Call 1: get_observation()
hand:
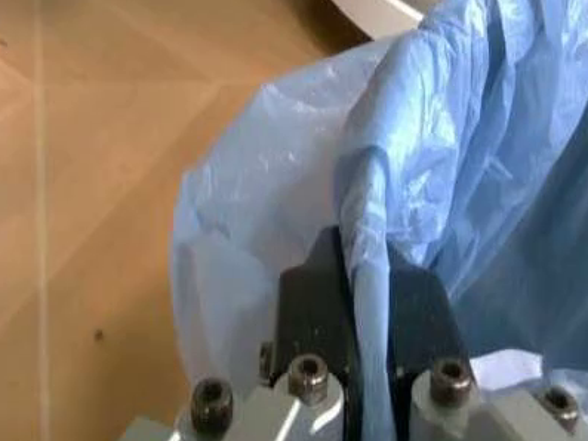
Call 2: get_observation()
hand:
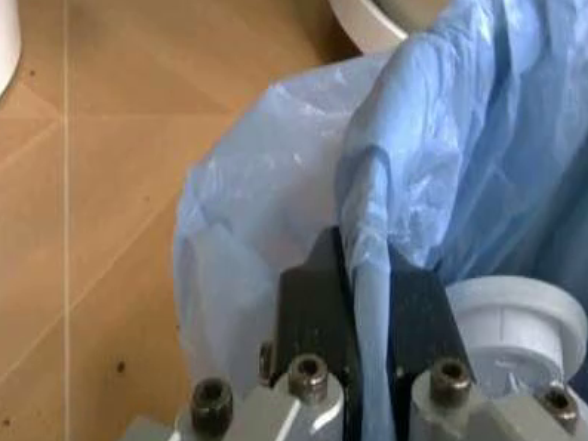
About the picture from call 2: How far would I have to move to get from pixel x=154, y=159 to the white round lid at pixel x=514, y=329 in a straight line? 444 millimetres
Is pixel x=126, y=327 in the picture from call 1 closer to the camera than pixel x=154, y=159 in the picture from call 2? yes
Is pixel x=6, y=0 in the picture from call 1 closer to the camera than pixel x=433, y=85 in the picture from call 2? no
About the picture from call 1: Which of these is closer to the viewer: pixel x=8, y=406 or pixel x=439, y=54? pixel x=439, y=54
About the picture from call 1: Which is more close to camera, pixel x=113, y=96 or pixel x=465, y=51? pixel x=465, y=51
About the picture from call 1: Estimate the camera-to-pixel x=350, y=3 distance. 631 millimetres
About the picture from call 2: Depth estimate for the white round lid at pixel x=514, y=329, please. 196 millimetres
